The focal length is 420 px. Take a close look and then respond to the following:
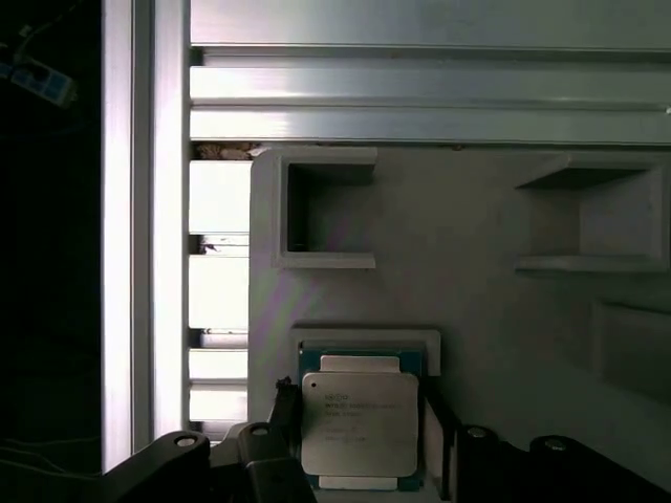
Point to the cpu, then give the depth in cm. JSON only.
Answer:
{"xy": [359, 424], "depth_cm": 14.9}

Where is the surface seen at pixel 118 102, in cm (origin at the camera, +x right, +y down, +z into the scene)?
(-9.1, -6.7, 17.4)

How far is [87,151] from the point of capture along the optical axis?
97.9cm

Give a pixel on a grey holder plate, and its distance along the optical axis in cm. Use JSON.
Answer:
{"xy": [472, 210], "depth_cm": 16.8}

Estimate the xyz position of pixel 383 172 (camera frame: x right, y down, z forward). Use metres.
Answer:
(0.020, -0.036, 0.170)

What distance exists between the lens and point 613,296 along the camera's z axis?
169 mm

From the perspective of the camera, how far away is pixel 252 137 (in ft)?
0.576

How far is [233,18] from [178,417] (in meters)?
0.172

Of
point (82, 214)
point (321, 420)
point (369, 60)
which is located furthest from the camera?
point (82, 214)

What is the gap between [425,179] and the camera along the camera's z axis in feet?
0.554

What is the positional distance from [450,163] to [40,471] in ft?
4.229

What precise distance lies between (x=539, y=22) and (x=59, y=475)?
1.316 metres

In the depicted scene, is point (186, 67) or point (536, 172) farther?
point (186, 67)

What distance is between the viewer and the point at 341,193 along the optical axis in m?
0.169

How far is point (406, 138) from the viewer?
6.90 inches

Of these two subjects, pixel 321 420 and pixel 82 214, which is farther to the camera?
pixel 82 214

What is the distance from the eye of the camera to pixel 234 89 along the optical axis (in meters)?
0.175

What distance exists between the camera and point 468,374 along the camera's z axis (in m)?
0.169

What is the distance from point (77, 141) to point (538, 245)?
1.100m
